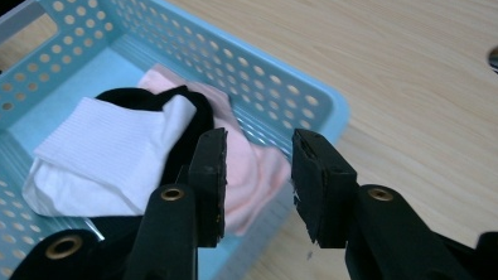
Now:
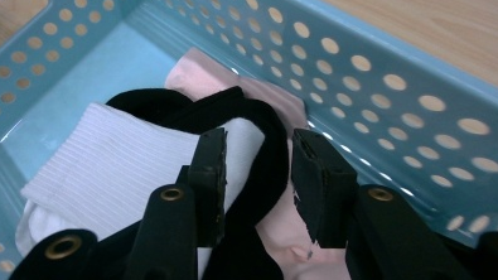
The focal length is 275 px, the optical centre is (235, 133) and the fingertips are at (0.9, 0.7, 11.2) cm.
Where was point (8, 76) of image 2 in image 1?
[23, 80]
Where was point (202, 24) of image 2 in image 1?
[164, 48]
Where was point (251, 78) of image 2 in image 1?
[195, 81]
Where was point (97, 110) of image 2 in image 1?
[88, 101]
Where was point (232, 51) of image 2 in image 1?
[182, 64]
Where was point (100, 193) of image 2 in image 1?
[89, 151]
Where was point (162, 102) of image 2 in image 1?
[133, 96]
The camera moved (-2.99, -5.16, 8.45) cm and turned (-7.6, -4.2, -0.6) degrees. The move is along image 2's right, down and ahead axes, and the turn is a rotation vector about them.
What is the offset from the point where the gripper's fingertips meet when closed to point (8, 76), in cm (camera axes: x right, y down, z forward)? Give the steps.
Same point in image 1: (23, 80)
Lens distortion: small
Corrected for the turn = (23, 80) rotated by (7.6, 4.2, 0.6) degrees = (48, 43)
Shift in x = 48 - 8 = 40 px
Pixels from centre = 48 - 235 = -187 px
Depth = (focal length × move right - pixels from centre × move ahead) / shift = (275 × (-2.99) - (-187) × 8.45) / 40 = (-822.25 - (-1580.15)) / 40 = 757.9 / 40 = 18.9 cm
Right of the camera ≈ -15.8 cm
Down from the camera ≈ -4.0 cm
Offset = (right, down, depth) - fingertips = (-15.8, -4.0, 18.9) - (0.9, 0.7, 11.2) = (-16.7, -4.7, 7.7) cm
Would the fingertips close on that exact spot? no
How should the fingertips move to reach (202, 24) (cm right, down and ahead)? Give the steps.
Same point in image 1: (164, 48)
Lens distortion: small
Corrected for the turn = (164, 48) rotated by (7.6, 4.2, 0.6) degrees = (183, 7)
Shift in x = 183 - 202 = -19 px
Pixels from centre = 183 - 235 = -52 px
Depth = (focal length × move right - pixels from centre × move ahead) / shift = (275 × (-2.99) - (-52) × 8.45) / (-19) = (-822.25 - (-439.4)) / (-19) = -382.85 / (-19) = 20.2 cm
Right of the camera = (x - centre x) × depth / focal length = (202 - 235) × 20.2 / 275 = -2.4 cm
Down from the camera = (y - centre y) × depth / focal length = (24 - 133) × 20.2 / 275 = -8.0 cm
Offset = (right, down, depth) - fingertips = (-2.4, -8.0, 20.2) - (0.9, 0.7, 11.2) = (-3.3, -8.7, 9.0) cm
Would the fingertips close on that exact spot? no
